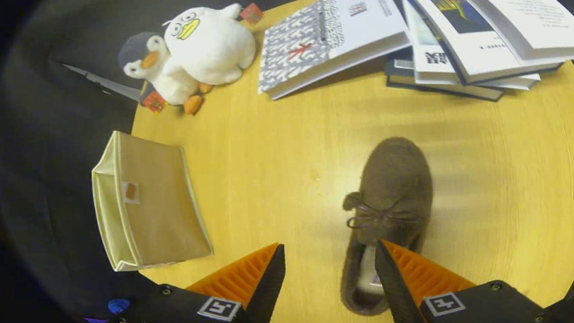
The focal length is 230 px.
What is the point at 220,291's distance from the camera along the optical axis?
3.53 inches

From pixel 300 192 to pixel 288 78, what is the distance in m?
0.186

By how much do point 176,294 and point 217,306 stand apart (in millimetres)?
20

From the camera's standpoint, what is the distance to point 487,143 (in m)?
0.216

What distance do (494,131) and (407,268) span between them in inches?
10.24

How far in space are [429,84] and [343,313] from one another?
0.384m

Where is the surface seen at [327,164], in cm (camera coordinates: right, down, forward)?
(5.6, 0.5, 31.7)

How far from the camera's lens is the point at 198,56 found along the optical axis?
0.353 metres

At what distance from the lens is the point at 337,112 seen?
32.3 centimetres

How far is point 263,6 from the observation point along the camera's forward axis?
0.499 m

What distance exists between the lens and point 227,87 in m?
0.446

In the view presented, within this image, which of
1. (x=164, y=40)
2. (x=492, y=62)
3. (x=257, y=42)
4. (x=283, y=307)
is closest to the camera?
(x=492, y=62)

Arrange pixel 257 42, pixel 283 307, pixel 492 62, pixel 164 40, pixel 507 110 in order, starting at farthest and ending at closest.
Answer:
1. pixel 257 42
2. pixel 164 40
3. pixel 283 307
4. pixel 507 110
5. pixel 492 62

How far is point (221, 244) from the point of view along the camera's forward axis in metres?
0.391

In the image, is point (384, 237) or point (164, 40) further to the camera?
point (164, 40)

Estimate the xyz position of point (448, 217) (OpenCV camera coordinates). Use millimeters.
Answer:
(196, 83, 229)

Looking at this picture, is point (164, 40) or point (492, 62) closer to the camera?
point (492, 62)

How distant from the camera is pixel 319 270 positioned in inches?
11.73

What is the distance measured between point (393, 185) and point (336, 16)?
275mm

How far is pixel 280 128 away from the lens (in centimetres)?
36.5

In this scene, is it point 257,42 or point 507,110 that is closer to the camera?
point 507,110

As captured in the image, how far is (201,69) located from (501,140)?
0.497m

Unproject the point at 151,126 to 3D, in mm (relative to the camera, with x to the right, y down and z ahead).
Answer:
(-402, -110, 591)
